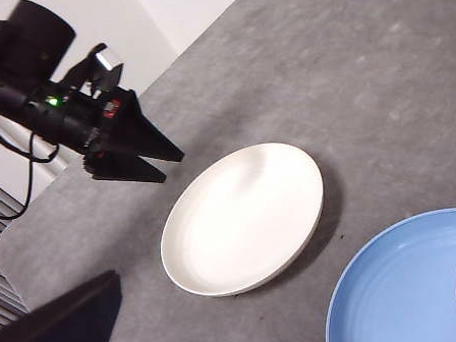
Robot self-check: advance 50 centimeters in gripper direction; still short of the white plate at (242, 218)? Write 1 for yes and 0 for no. 0
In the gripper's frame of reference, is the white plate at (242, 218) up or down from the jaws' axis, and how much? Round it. Down 7 inches.
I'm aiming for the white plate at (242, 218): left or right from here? Left.
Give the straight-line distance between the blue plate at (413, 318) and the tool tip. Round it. 11 inches.
